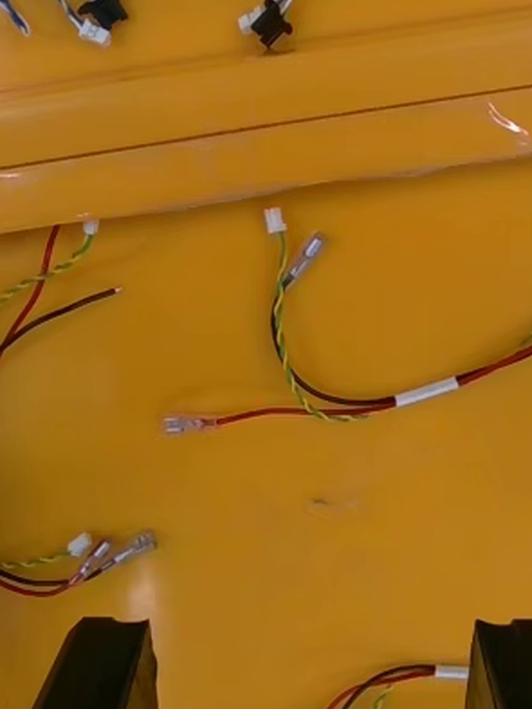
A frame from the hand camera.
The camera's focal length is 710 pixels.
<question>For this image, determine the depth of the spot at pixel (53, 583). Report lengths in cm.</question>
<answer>29.4 cm</answer>
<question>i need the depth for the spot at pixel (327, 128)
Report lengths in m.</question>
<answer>0.165 m</answer>
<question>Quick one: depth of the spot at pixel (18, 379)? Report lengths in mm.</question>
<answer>263 mm</answer>
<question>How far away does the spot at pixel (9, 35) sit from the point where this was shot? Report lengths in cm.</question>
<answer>21.9 cm</answer>
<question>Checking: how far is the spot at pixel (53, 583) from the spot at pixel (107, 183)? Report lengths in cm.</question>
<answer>18.5 cm</answer>
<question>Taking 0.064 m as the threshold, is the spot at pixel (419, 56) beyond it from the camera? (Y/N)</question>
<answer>Y</answer>
